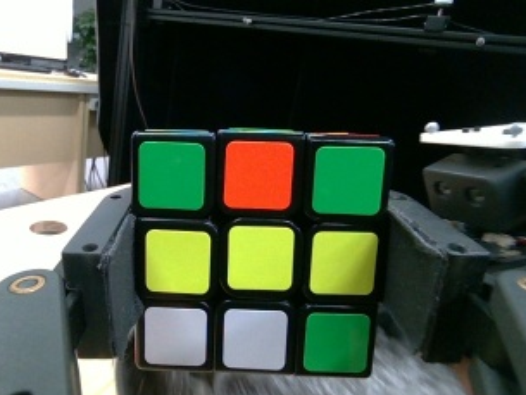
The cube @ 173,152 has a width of 1.9 centimeters.
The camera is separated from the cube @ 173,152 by 9.1 centimeters.
